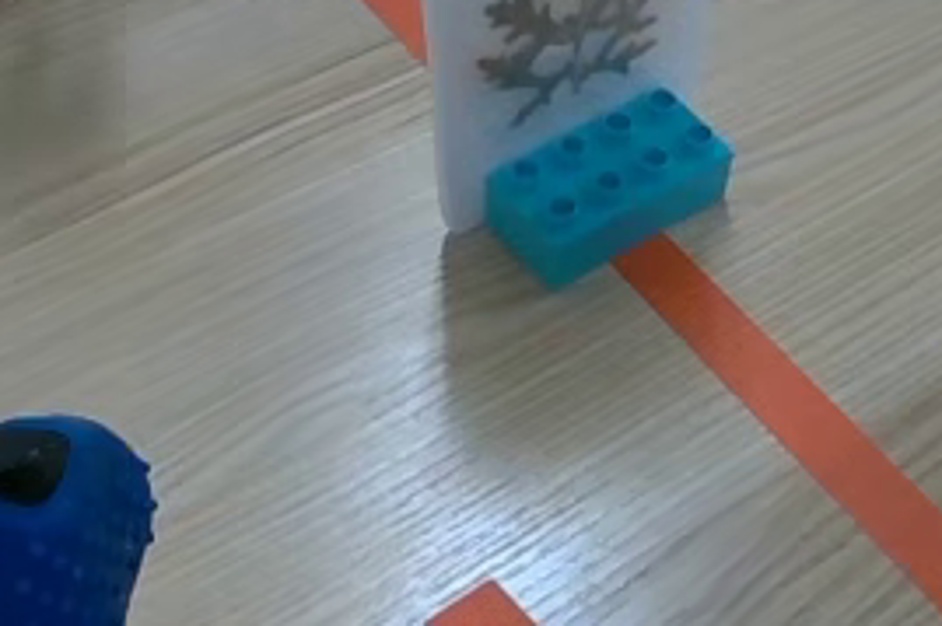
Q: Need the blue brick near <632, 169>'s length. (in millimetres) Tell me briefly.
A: Along its longest axis, the blue brick near <632, 169> measures 66 mm.
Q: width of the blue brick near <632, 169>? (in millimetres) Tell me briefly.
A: The real-world width of the blue brick near <632, 169> is close to 37 mm.
